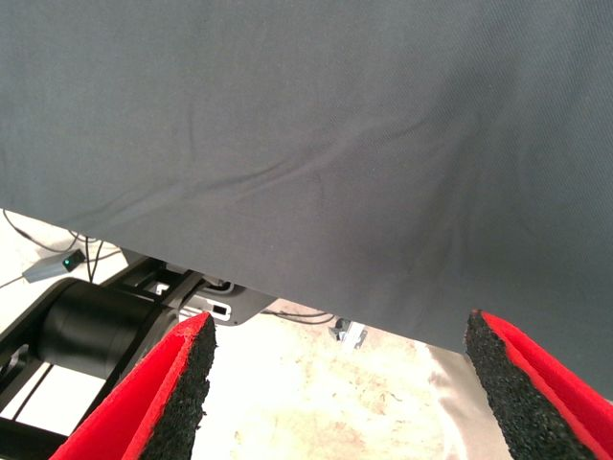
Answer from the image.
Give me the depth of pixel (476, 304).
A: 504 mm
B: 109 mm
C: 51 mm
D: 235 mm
D

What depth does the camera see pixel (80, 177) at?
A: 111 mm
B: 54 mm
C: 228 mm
C

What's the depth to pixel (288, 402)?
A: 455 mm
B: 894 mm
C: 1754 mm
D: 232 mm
C

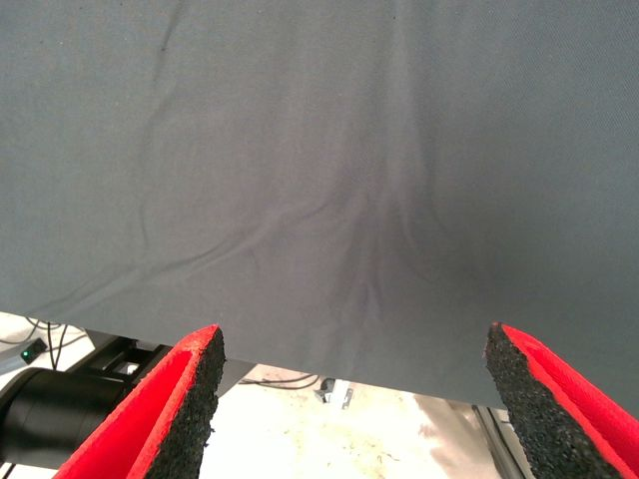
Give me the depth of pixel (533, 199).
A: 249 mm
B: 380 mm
A

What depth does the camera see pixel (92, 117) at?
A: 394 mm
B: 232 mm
B

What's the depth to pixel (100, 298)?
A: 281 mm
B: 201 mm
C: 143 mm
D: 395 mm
A

